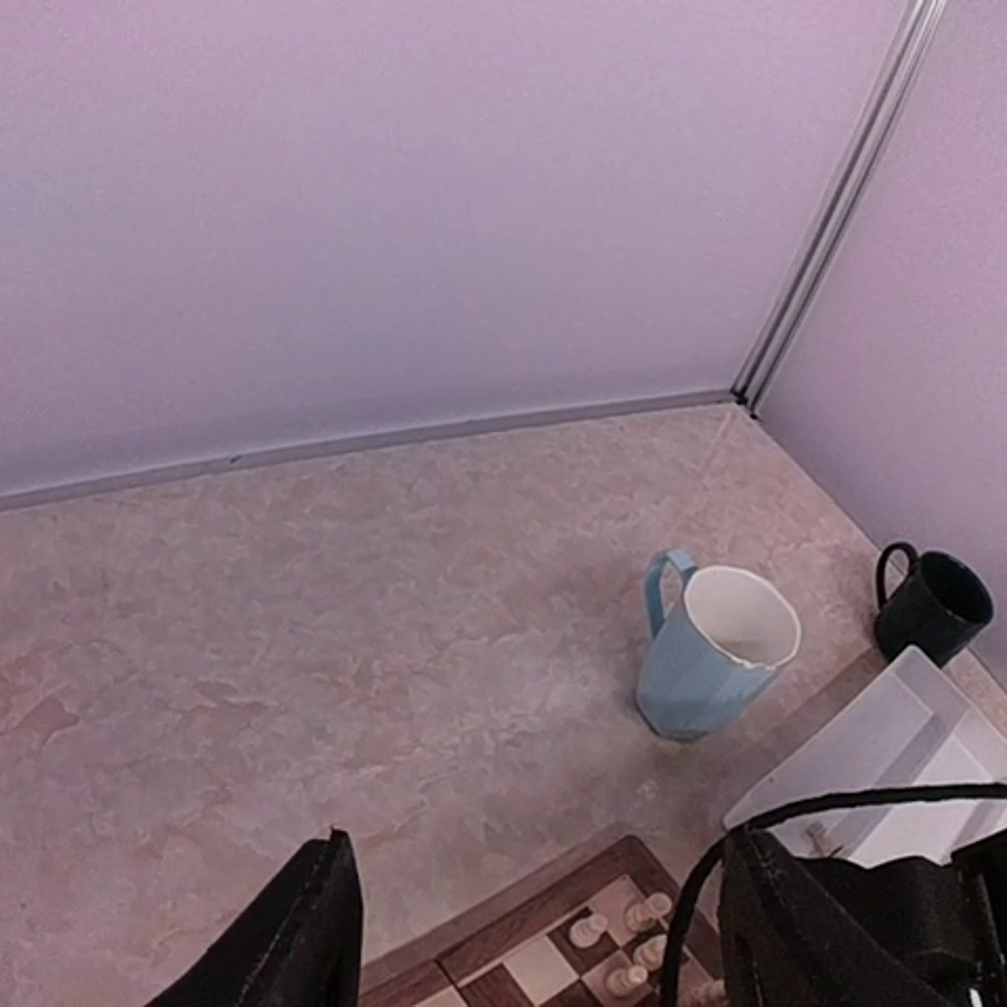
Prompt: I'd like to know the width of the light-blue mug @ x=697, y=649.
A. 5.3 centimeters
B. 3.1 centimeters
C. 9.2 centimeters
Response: C

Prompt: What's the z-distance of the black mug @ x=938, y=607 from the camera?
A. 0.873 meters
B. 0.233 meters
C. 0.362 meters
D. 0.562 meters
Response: D

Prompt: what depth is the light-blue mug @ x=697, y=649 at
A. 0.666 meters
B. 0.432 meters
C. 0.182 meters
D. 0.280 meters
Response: B

